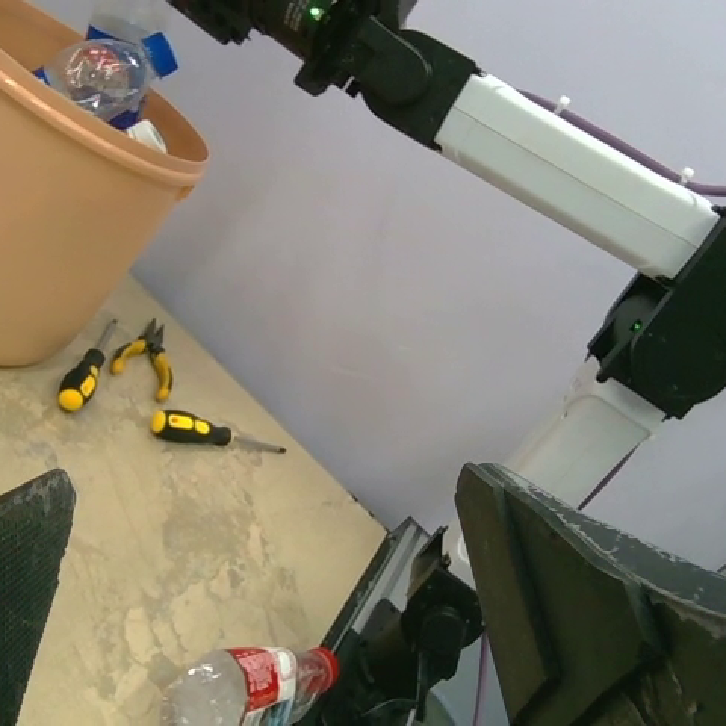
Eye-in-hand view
(1) What is the Euclidean distance from the gripper fingertips to the orange bin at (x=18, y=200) (meters)? Tell me briefly.
Solution: About 0.415 meters straight-line.
